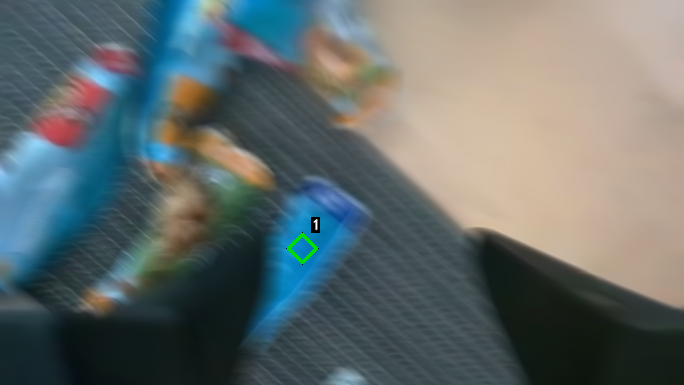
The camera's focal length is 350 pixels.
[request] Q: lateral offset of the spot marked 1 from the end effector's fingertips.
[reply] left: 29 mm
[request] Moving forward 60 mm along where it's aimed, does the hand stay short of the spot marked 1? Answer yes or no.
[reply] no
